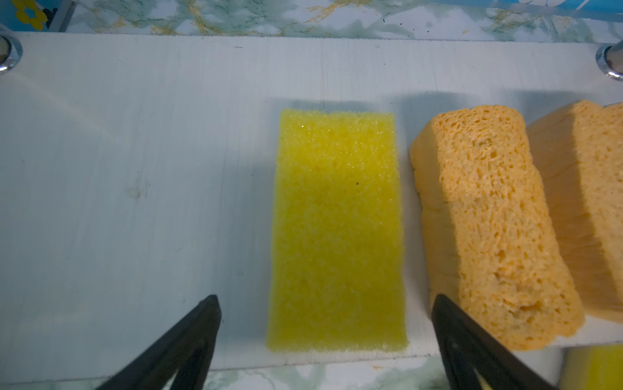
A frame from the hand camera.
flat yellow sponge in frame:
True.
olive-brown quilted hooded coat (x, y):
No olive-brown quilted hooded coat in this image.
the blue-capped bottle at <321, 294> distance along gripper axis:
Not in this picture.
